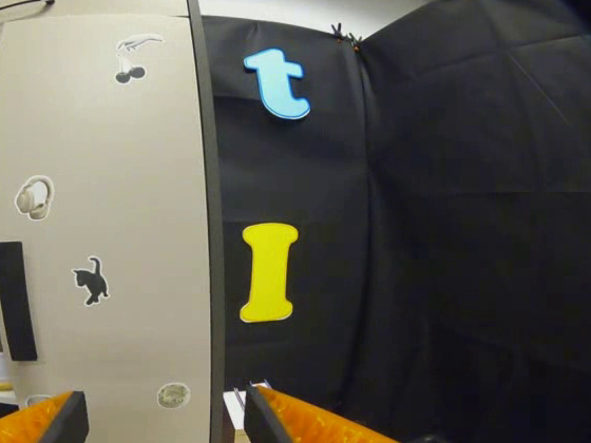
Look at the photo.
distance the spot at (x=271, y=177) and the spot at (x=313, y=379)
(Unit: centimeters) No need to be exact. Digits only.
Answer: 77
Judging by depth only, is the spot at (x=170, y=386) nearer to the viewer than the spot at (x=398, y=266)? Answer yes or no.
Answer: Yes
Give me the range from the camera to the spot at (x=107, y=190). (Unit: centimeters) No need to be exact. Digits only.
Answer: 34
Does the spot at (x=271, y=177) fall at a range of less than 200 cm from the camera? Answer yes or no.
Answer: Yes
